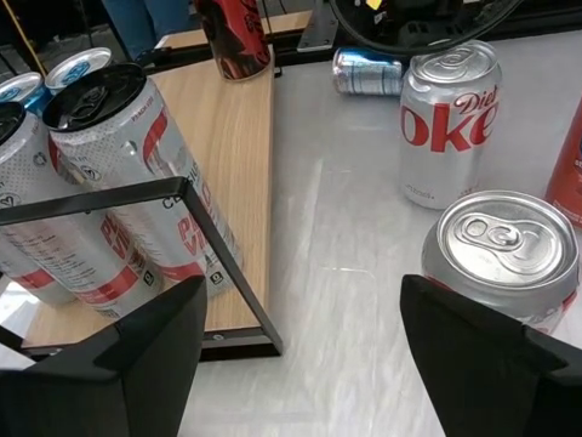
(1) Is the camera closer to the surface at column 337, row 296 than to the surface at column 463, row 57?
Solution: no
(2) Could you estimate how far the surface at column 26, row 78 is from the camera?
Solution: Roughly 28.1 centimeters.
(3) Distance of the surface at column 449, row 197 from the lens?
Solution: It's roughly 32.6 centimeters from the lens.
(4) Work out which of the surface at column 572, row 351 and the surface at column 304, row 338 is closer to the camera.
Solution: That's the surface at column 572, row 351.
